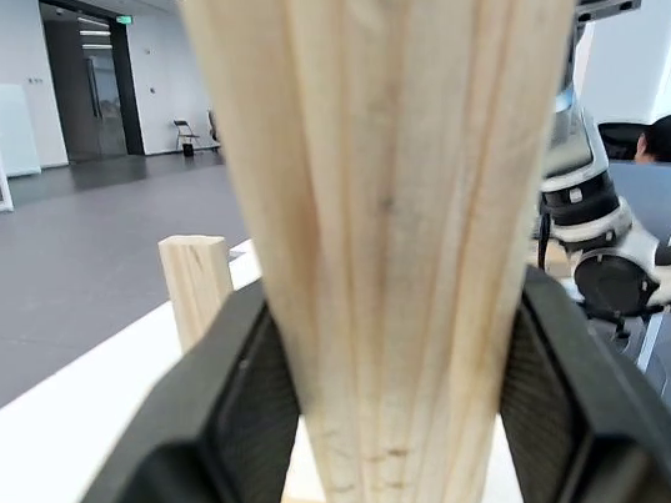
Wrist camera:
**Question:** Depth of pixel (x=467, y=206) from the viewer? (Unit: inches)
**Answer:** ~2.2 inches

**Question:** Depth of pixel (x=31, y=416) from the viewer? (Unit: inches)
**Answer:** ~17.5 inches

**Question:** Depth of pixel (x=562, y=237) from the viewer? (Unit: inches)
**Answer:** ~13.1 inches

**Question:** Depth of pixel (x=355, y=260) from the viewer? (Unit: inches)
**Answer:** ~2.4 inches

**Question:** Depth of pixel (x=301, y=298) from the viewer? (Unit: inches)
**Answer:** ~2.6 inches

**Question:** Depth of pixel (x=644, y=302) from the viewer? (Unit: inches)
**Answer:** ~12.2 inches

